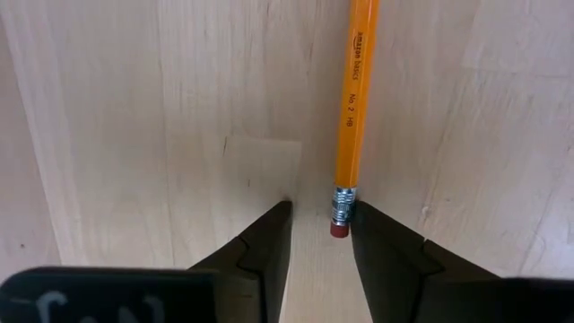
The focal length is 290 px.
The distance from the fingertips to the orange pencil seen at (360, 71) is 0.05 meters.
